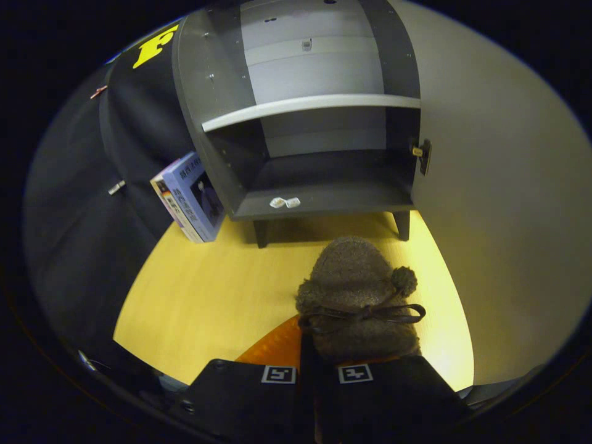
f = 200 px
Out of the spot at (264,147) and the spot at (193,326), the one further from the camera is the spot at (264,147).
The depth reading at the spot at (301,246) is forty-six centimetres.
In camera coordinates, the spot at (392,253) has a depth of thirty-eight centimetres.
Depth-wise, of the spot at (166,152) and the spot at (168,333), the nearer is the spot at (168,333).
